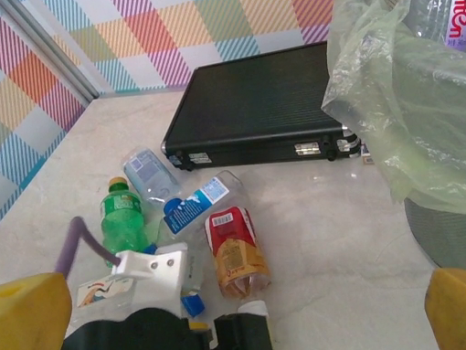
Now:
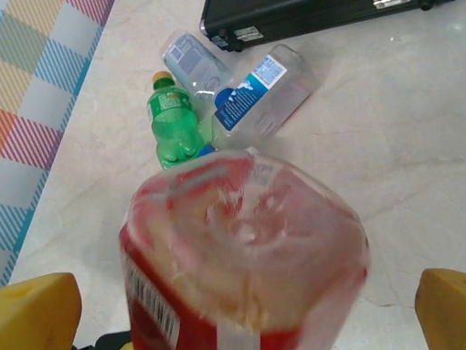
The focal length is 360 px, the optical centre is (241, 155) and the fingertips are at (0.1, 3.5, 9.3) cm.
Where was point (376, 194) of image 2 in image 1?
[290, 296]
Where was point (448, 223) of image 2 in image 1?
[342, 322]
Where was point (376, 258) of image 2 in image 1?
out of view
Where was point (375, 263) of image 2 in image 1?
out of view
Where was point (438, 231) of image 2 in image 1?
[335, 329]
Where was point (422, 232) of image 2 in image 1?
[324, 330]
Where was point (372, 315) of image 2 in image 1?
out of view
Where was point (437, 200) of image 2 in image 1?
[335, 303]
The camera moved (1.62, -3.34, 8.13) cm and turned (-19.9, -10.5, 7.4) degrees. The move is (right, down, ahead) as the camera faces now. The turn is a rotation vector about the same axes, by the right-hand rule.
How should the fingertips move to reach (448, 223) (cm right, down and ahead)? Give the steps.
Same point in image 1: (342, 322)
Lens distortion: small
Without the rotation = (342, 322) rotated by (19.9, 10.5, -7.4) degrees = (418, 175)
Shift in y = 175 - 223 = -48 px
Pixels from centre = 175 - 155 = 20 px
Depth = (focal length * move down - pixels from centre * move ahead) / shift = (360 * (-3.34) - 20 * 8.13) / (-48) = (-1202.4 - 162.6) / (-48) = -1365 / (-48) = 28.4 cm
Right of the camera = (x - centre x) * depth / focal length = (448 - 241) * 28.4 / 360 = 16.3 cm
Down from the camera = (y - centre y) * depth / focal length = (223 - 155) * 28.4 / 360 = 5.4 cm
Offset = (right, down, depth) - fingertips = (16.3, 5.4, 28.4) - (0.1, 3.5, 9.3) = (16.2, 1.9, 19.1) cm
Between the fingers? no
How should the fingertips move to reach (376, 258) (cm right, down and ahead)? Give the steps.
Same point in image 1: out of view, so can't triangulate
Estimated depth ~ 31.3 cm
Right of the camera ~ 11.9 cm
Down from the camera ~ 9.0 cm
Offset = (right, down, depth) - fingertips = (11.9, 9.0, 31.3) - (0.1, 3.5, 9.3) = (11.8, 5.5, 22.0) cm
Between the fingers? no
